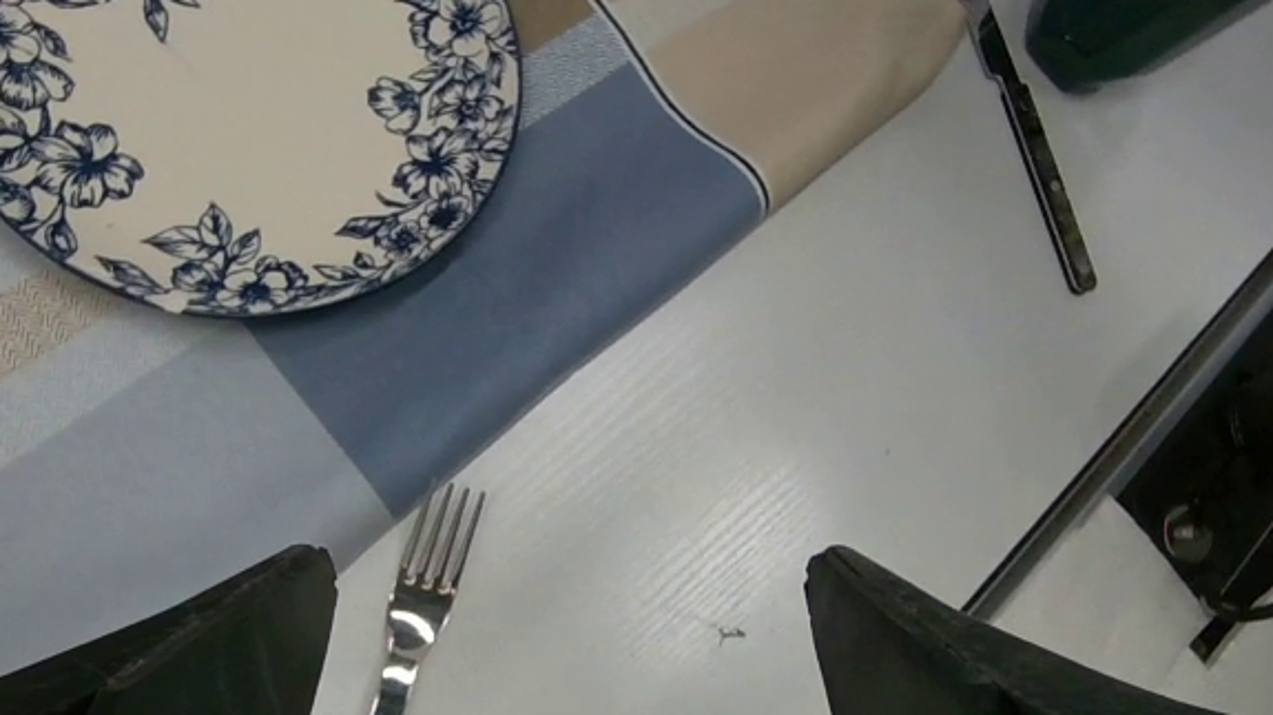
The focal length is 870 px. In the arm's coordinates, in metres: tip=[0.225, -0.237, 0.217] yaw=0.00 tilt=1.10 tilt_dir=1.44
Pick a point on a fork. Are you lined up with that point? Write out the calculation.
Fork: pixel (437, 547)
Spot straight below the gripper: (468, 597)
Error right in the picture ≈ -0.013 m
Error up in the picture ≈ 0.019 m
Picture right, in the arm's axes = (cos(yaw), sin(yaw)) = (cos(0.00), sin(0.00)) = (1.000, 0.000)
Picture up, in the arm's axes = (-sin(yaw), cos(yaw)) = (0.000, 1.000)
Move = error right × picture right + error up × picture up = -0.013 × (1.000, 0.000) + 0.019 × (0.000, 1.000) = (-0.013, 0.019) m
Goal = tip + move = (0.225, -0.237) + (-0.013, 0.019) = (0.212, -0.218) m
Distance to move = √((-0.013)² + 0.019²) = 0.023 m
Lined up (within 0.02 m)? 0.023 ≥ 0.02, so no
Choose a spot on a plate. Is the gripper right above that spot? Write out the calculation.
Plate: pixel (240, 116)
Spot straight below the gripper: (468, 597)
Error right in the picture ≈ -0.096 m
Error up in the picture ≈ 0.188 m
Picture right, in the arm's axes = (cos(yaw), sin(yaw)) = (cos(0.00), sin(0.00)) = (1.000, 0.000)
Picture up, in the arm's axes = (-sin(yaw), cos(yaw)) = (0.000, 1.000)
Move = error right × picture right + error up × picture up = -0.096 × (1.000, 0.000) + 0.188 × (0.000, 1.000) = (-0.096, 0.188) m
Goal = tip + move = (0.225, -0.237) + (-0.096, 0.188) = (0.129, -0.049) m
Distance to move = √((-0.096)² + 0.188²) = 0.211 m
Lined up (within 0.02 m)? 0.211 ≥ 0.02, so no
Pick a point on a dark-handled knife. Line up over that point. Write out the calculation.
Dark-handled knife: pixel (992, 54)
Spot straight below the gripper: (468, 597)
Error right in the picture ≈ 0.268 m
Error up in the picture ≈ 0.282 m
Picture right, in the arm's axes = (cos(yaw), sin(yaw)) = (cos(0.00), sin(0.00)) = (1.000, 0.000)
Picture up, in the arm's axes = (-sin(yaw), cos(yaw)) = (0.000, 1.000)
Move = error right × picture right + error up × picture up = 0.268 × (1.000, 0.000) + 0.282 × (0.000, 1.000) = (0.268, 0.282) m
Goal = tip + move = (0.225, -0.237) + (0.268, 0.282) = (0.493, 0.045) m
Distance to move = √(0.268² + 0.282²) = 0.389 m
Lined up before the move (within 0.02 m)? 0.389 ≥ 0.02, so no
